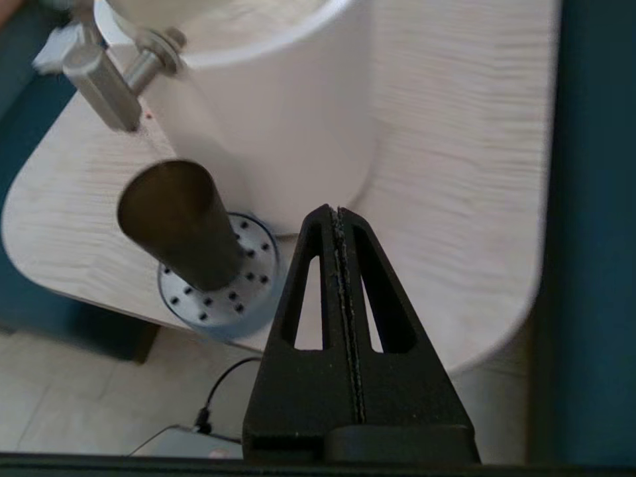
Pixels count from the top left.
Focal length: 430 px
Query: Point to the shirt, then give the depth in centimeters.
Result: I can't tell, because I don't see any shirt.
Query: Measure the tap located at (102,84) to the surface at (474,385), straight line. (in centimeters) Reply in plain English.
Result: approx 102 cm
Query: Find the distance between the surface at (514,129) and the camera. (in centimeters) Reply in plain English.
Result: That's 49 cm.
